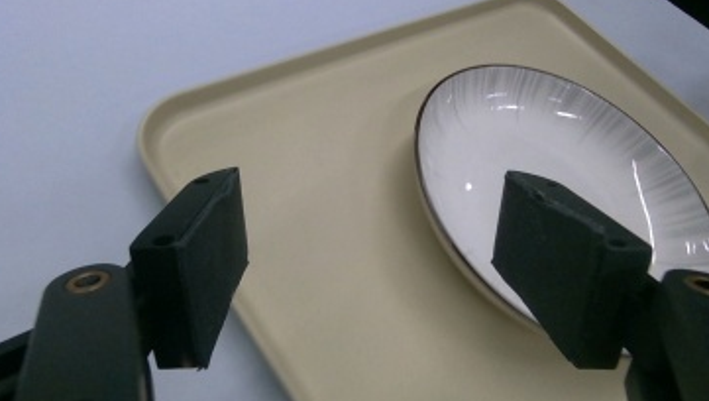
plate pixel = 564,134
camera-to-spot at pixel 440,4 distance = 0.36m
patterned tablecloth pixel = patterned tablecloth not found
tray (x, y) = 321,171
